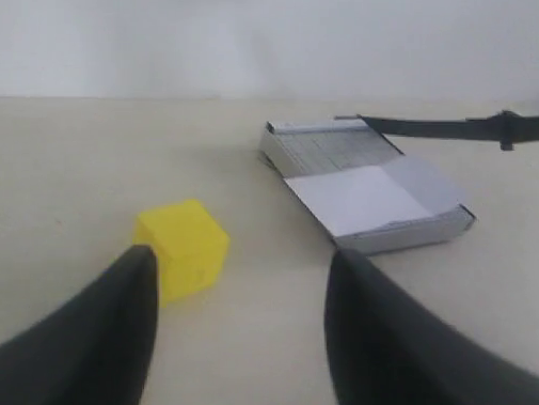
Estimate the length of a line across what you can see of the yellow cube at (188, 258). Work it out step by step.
True span ≈ 8.4 cm
Endpoints: (165, 205), (202, 289)
Span in pixels = √((202 - 165)² + (289 - 205)²) = 92 px
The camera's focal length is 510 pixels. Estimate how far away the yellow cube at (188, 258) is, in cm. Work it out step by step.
Distance from the camera = focal length × true span / span in pixels = 510 × 8.4 / 92 = 46.6 cm
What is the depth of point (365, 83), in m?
0.920
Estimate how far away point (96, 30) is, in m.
0.665
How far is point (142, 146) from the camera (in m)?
0.651
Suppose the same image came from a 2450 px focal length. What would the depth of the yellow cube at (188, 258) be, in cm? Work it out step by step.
Distance from the camera = focal length × true span / span in pixels = 2450 × 8.4 / 92 = 223.7 cm
